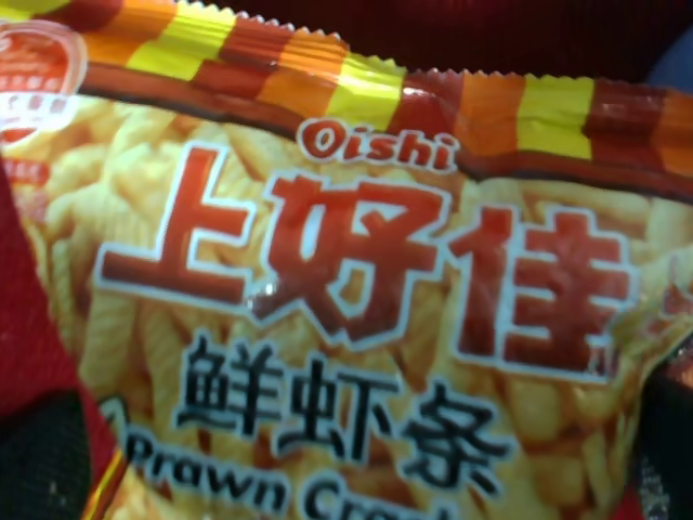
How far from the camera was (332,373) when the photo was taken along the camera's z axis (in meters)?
0.100

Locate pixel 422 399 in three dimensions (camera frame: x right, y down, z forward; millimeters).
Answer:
(10, 20, 98)

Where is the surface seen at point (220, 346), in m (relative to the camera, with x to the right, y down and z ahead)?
(-0.021, 0.013, 0.102)

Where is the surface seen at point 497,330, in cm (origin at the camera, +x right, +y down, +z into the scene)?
(2.2, 1.0, 9.8)

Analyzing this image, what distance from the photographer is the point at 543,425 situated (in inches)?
3.78

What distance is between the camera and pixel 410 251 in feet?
0.334

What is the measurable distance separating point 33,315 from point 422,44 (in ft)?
0.413

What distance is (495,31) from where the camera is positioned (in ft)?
0.566

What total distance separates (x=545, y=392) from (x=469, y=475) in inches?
0.65

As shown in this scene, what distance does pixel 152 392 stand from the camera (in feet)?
0.345

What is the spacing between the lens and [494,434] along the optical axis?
0.318 feet

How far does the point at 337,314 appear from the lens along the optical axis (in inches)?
3.96

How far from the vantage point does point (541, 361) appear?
0.318 ft

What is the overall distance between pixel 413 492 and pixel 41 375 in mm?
126

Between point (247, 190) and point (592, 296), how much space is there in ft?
0.185

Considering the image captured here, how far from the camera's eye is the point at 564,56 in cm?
17.6

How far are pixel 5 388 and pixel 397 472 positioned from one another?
5.18 inches
